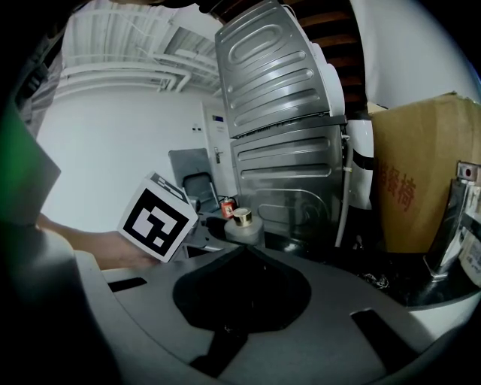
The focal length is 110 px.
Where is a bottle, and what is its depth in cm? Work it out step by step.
Position in the image: (244, 228)
Edges: (225, 223), (263, 228)
Size in the image = sqrt((263 - 225)^2 + (228 - 223)^2) = 38 px
Real size ≈ 6.1 cm
Distance = focal length * real size / size in the image = 110 * 6.1 / 38 = 17.7 cm
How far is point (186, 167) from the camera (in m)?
1.526
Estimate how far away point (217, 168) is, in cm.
218.3
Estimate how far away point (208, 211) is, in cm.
183.2
